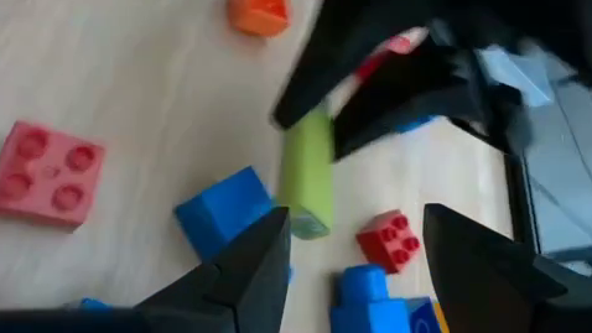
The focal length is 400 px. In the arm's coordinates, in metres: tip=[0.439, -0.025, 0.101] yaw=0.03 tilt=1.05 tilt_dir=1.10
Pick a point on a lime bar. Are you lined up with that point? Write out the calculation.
Lime bar: at (309, 180)
Spot straight below the gripper: (185, 280)
Offset right in the picture ≈ 0.009 m
Offset up in the picture ≈ 0.025 m
Picture right, in the arm's axes = (cos(yaw), sin(yaw)) = (cos(0.03), sin(0.03)) = (1.000, 0.030)
Picture up, in the arm's axes = (-sin(yaw), cos(yaw)) = (-0.030, 1.000)
Move = offset right × picture right + offset up × picture up = 0.009 × (1.000, 0.030) + 0.025 × (-0.030, 1.000) = (0.008, 0.025) m
Goal = tip + move = (0.439, -0.025) + (0.008, 0.025) = (0.447, 0.000) m
Distance to move = √(0.008² + 0.025²) = 0.026 m
Lined up (within 0.02 m)? 0.026 ≥ 0.02, so no
